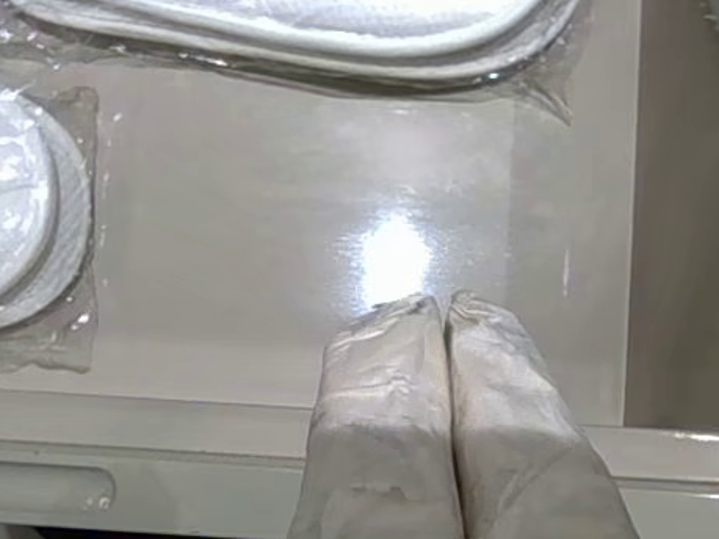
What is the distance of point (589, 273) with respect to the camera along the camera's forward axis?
17.64 inches

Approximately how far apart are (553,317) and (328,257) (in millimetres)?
102

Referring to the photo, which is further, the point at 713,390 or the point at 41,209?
the point at 41,209

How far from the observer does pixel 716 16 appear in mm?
367

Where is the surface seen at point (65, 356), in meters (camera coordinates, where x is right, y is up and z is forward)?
(-0.128, -0.039, 0.437)

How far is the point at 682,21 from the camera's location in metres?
0.41

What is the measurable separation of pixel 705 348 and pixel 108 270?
0.25 meters

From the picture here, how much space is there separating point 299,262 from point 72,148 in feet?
0.36

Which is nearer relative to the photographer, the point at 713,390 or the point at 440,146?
the point at 713,390

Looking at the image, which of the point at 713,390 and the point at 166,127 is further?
the point at 166,127

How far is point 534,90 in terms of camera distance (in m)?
0.46

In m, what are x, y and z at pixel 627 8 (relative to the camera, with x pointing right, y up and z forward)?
(0.119, 0.114, 0.467)

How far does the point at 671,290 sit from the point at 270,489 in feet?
0.70

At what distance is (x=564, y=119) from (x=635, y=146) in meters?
0.03

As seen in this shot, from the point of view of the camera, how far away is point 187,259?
0.45m

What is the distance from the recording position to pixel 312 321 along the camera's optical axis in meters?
0.44

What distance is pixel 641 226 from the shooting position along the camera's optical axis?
44.0 centimetres

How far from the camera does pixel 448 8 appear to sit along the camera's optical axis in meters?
0.43

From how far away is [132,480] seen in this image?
237mm

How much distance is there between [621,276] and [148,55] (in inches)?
9.08

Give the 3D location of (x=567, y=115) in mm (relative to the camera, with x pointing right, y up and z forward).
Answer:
(92, 67, 460)
